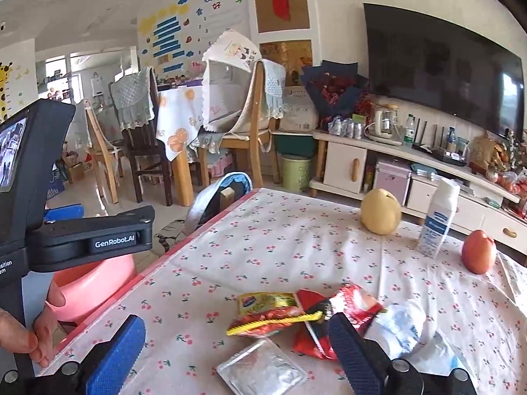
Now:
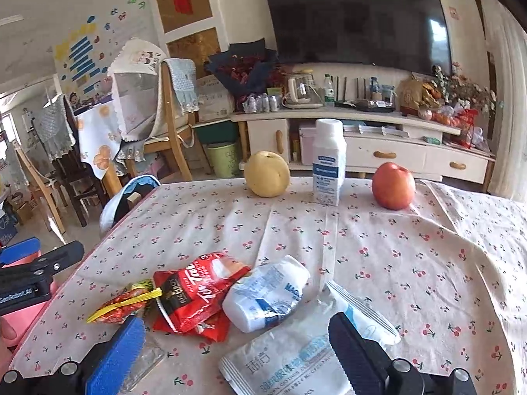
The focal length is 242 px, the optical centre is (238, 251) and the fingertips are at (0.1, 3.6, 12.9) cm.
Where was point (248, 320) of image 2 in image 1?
[390, 354]
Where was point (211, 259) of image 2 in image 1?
[352, 289]
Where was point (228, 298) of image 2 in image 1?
[374, 331]
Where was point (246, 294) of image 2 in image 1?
[388, 330]
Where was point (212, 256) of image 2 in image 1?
[353, 286]
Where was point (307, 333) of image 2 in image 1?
[431, 371]
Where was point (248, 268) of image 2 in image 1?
[379, 304]
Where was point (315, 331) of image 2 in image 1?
[437, 370]
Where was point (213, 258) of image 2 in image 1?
[353, 288]
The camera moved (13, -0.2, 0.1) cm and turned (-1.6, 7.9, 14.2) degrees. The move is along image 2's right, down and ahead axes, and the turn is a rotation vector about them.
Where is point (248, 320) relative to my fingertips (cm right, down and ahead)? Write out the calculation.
Same point in image 1: (390, 354)
Lens distortion: too large to triangulate
Estimated depth ≈ 20.3 cm
Right of the camera ≈ 0.8 cm
Down from the camera ≈ 6.0 cm
Offset = (right, down, depth) - fingertips = (0.8, 6.0, 20.3) - (0.1, 3.6, 12.9) = (0.7, 2.4, 7.4) cm
Is that point where the fingertips would close? no
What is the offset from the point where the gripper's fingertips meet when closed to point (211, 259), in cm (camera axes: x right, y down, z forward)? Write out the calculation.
Same point in image 1: (352, 289)
Lens distortion: too large to triangulate
Estimated depth ≈ 26.4 cm
Right of the camera = (x - centre x) × depth / focal length = (211 - 238) × 26.4 / 242 = -2.9 cm
Down from the camera = (y - centre y) × depth / focal length = (259 - 251) × 26.4 / 242 = 0.9 cm
Offset = (right, down, depth) - fingertips = (-2.9, 0.9, 26.4) - (0.1, 3.6, 12.9) = (-3.0, -2.7, 13.5) cm
Is that point where the fingertips would close? no
